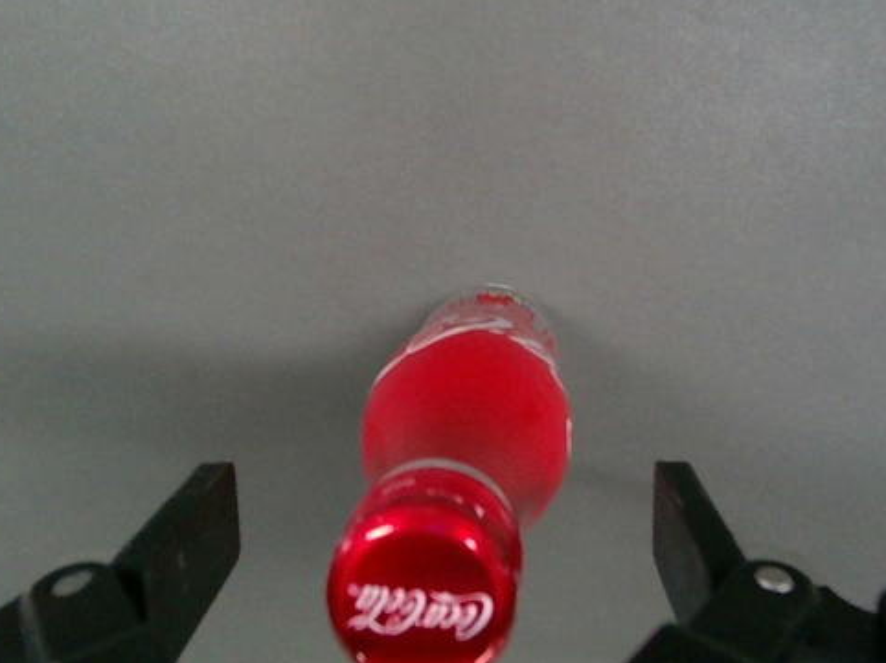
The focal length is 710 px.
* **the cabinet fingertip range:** not in frame
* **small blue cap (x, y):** not found
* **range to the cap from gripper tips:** 5.3 cm
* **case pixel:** not in this picture
